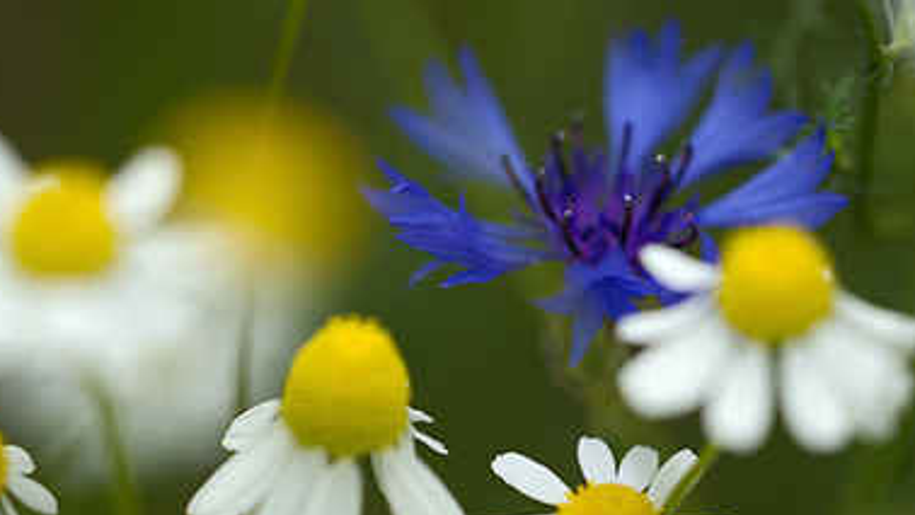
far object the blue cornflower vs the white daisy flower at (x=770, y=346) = blue cornflower
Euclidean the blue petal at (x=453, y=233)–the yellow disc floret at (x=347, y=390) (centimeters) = 2.3
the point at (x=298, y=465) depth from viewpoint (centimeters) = 17.4
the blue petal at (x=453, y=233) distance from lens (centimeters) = 19.1
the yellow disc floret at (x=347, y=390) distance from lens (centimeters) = 17.2
